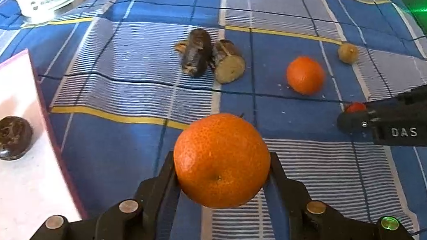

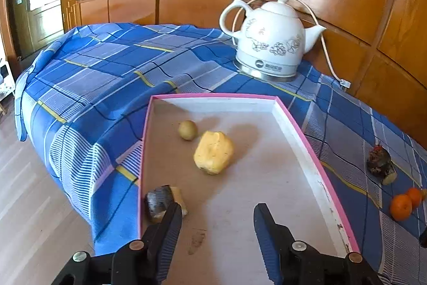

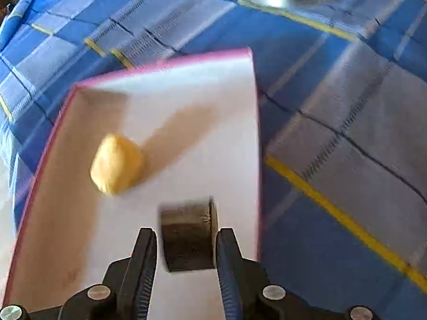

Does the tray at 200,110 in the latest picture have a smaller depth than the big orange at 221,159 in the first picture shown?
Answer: No.
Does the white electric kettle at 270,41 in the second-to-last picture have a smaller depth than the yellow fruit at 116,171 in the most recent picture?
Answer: No.
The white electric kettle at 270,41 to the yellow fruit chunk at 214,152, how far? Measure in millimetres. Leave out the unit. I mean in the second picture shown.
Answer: 274
